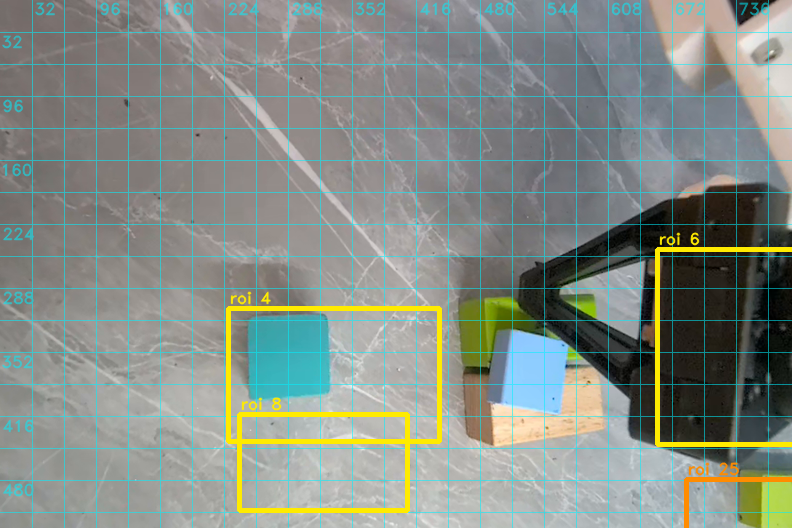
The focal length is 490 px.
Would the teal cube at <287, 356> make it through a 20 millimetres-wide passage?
No.
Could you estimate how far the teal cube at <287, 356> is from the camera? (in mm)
~187 millimetres.
